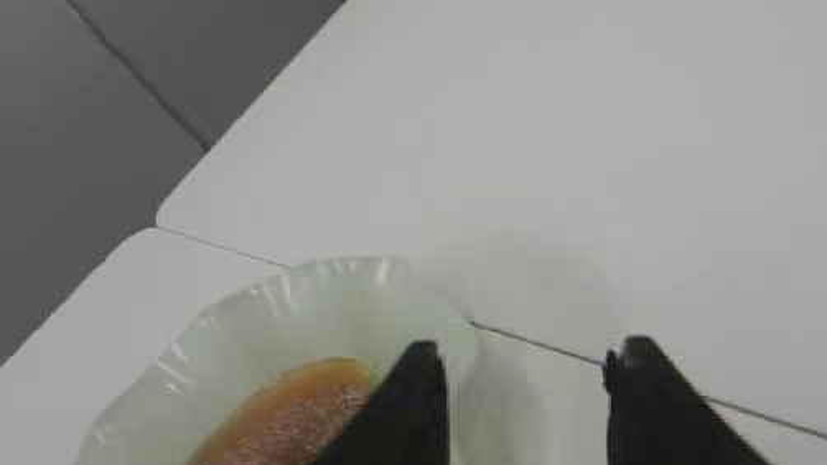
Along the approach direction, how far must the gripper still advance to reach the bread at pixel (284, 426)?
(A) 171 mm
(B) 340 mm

A

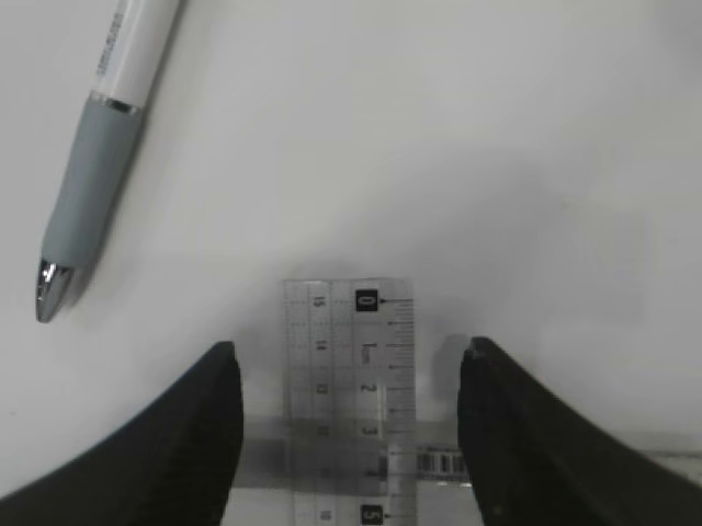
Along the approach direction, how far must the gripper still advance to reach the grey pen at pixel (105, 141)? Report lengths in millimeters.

21 mm

